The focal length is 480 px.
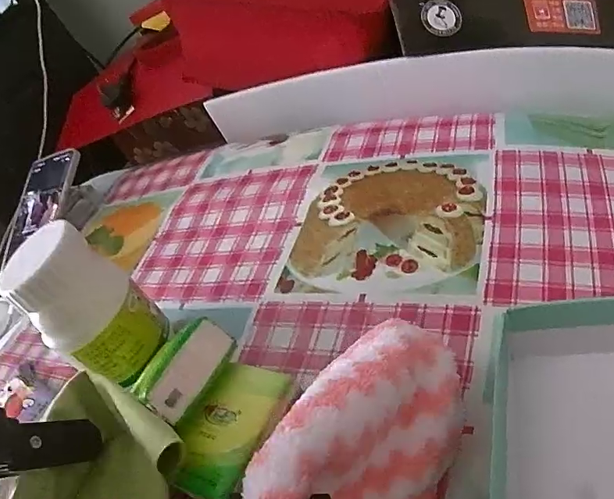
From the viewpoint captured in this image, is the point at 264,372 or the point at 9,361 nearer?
the point at 264,372

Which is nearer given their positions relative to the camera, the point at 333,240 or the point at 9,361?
the point at 333,240

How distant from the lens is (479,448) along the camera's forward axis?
0.161 metres

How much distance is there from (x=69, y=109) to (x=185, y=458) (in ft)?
2.073

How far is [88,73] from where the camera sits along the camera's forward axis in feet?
2.354

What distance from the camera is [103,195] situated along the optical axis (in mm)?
475

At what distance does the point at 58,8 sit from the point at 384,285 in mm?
868

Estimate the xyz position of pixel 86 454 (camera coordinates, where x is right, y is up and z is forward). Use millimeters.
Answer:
(-91, -80, 168)

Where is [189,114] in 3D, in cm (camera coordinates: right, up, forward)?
(-15.7, 19.5, 64.0)

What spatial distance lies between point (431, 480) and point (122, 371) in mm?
172

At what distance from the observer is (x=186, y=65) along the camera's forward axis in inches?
18.17

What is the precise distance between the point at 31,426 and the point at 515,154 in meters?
0.292

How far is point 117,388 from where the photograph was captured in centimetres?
18.3

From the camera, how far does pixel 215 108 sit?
0.472m

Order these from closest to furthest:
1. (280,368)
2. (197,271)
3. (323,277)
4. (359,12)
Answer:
1. (280,368)
2. (323,277)
3. (197,271)
4. (359,12)

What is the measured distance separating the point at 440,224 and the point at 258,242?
0.377 feet

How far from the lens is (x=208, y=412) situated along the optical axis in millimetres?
193

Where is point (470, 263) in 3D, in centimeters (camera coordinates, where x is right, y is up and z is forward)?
(8.1, -0.4, 22.9)

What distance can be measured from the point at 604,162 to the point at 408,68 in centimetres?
17.6

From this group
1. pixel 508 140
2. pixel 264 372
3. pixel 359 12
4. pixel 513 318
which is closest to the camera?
pixel 513 318

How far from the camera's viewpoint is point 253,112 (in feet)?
1.493

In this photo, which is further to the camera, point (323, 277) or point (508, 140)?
point (508, 140)

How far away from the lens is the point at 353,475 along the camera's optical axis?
118 millimetres
